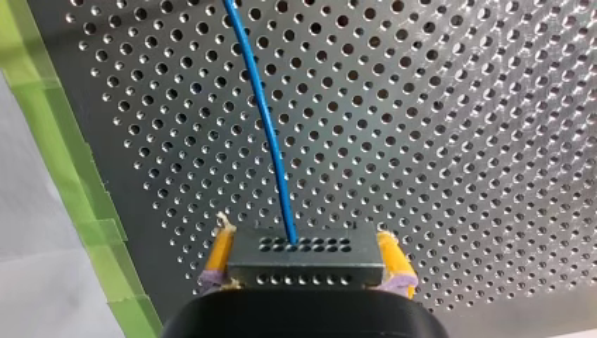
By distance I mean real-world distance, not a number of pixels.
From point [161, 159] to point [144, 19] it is 0.112 meters.
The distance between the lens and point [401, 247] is 0.396 meters.
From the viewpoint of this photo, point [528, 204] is 0.380 meters away.
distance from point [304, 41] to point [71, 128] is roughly 0.201 meters
